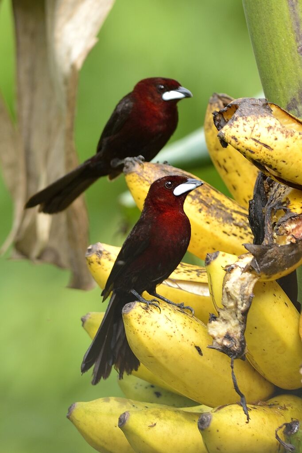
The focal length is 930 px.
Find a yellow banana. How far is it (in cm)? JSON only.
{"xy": [187, 356], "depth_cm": 68.3}
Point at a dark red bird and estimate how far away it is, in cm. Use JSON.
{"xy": [141, 271], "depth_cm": 71.0}
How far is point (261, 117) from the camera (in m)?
0.605
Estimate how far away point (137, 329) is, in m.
0.662
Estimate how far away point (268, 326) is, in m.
0.658
